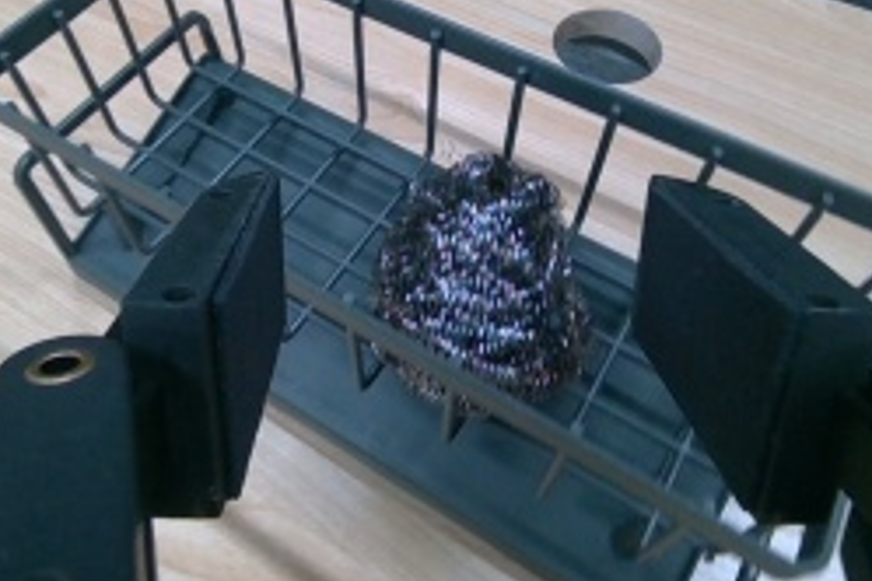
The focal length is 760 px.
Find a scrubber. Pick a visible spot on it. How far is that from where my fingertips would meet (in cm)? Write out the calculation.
Where the fingertips would meet: pixel (458, 250), depth ≈ 11.2 cm
Scrubber: pixel (488, 278), depth ≈ 16.8 cm
Ahead = object depth − fingertip depth = 16.8 − 11.2 = 5.6 cm
Right of the fingertips ≈ 1.1 cm
Down from the fingertips ≈ 0.9 cm
Straight-line distance = √(ahead² + right² + down²) = √(5.6² + 1.1² + 0.9²) = 5.8 cm
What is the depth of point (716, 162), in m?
0.188
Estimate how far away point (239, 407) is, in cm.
7.8
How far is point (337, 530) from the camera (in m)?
0.231
